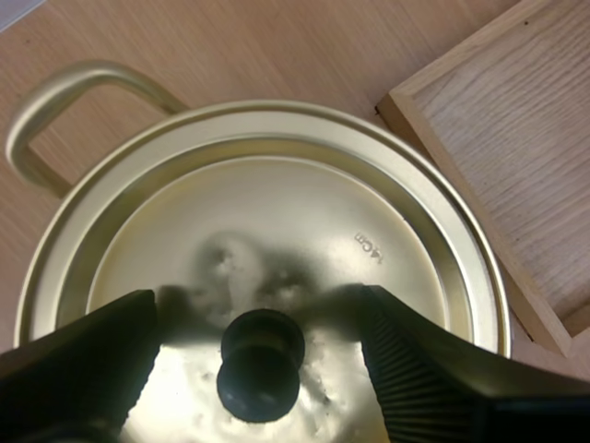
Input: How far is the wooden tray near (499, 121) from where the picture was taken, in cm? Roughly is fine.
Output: 19
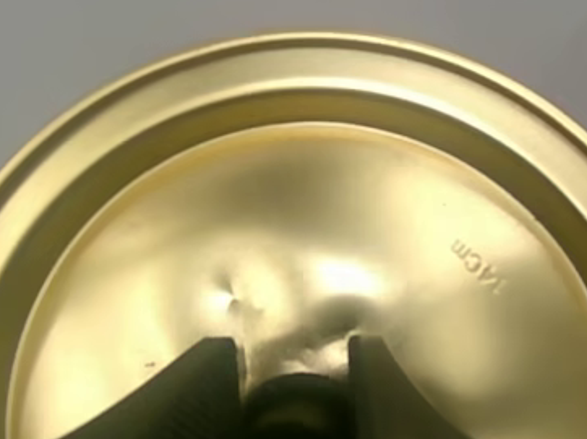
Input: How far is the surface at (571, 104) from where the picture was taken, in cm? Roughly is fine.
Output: 38
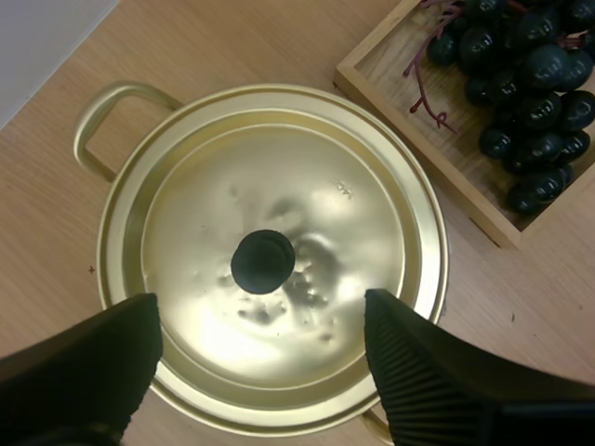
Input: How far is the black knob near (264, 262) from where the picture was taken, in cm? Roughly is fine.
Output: 15
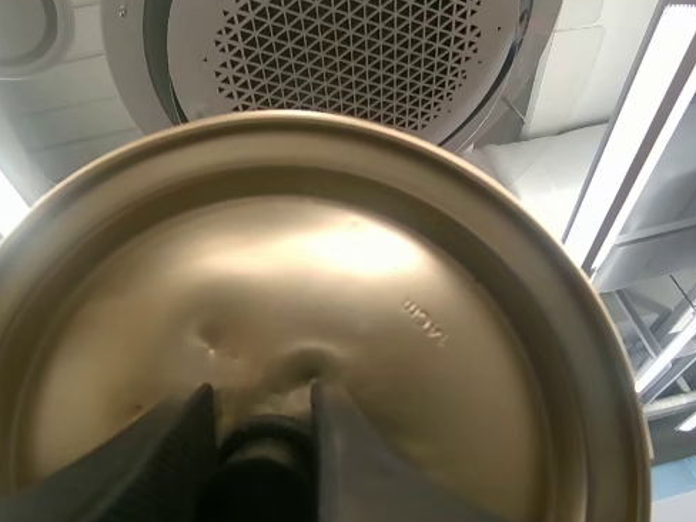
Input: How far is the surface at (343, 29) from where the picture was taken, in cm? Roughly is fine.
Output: 93
